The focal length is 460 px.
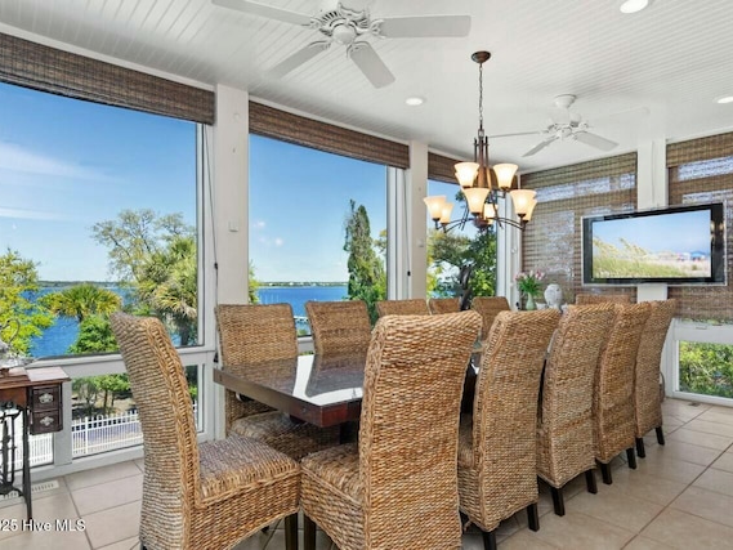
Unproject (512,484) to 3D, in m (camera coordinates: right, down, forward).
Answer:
(0.62, 0.90, 1.95)

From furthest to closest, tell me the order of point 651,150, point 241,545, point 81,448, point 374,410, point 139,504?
point 651,150 > point 81,448 > point 139,504 > point 241,545 > point 374,410

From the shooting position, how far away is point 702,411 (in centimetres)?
405

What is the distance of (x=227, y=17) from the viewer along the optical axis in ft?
8.18

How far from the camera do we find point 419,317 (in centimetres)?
139

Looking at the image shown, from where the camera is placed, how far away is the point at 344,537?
1571mm

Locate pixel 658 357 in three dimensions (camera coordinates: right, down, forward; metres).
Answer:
(2.00, 0.56, 3.08)

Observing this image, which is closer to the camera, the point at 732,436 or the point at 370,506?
the point at 370,506

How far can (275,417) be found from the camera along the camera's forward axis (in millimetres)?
2413

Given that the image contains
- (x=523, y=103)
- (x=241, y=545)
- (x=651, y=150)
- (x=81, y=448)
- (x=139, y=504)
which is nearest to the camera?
(x=241, y=545)

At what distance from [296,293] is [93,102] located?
2028mm

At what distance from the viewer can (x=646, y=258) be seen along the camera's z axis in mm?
4657

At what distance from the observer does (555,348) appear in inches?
84.8

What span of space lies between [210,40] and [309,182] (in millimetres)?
1690

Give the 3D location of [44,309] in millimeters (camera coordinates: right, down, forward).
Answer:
(-1981, 214, 2913)

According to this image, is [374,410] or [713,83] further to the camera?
[713,83]

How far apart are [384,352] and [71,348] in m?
2.53

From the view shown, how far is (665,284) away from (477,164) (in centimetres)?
298

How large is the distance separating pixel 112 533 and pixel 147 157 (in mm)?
2373

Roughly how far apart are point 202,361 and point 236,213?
44.2 inches

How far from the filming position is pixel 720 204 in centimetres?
415

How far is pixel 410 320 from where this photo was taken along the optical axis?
1.37 metres

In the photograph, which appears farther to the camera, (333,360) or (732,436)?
(732,436)
